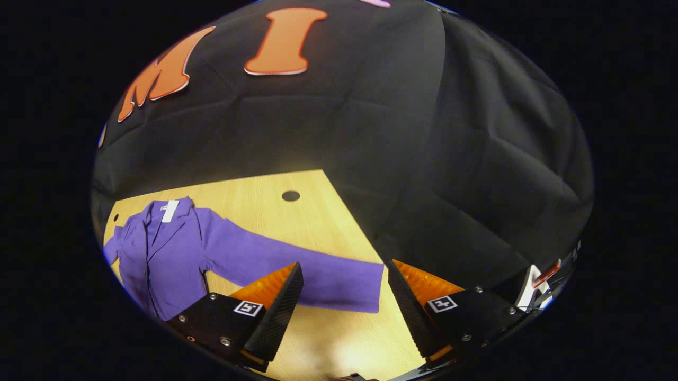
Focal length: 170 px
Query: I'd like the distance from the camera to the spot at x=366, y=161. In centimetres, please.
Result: 64 cm
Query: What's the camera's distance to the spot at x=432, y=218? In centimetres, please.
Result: 68 cm
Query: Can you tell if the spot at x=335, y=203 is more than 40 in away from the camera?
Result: No
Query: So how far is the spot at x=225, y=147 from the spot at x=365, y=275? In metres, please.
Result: 0.53 m
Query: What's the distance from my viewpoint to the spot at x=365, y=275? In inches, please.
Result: 12 in
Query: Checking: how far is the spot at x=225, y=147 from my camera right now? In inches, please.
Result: 16 in
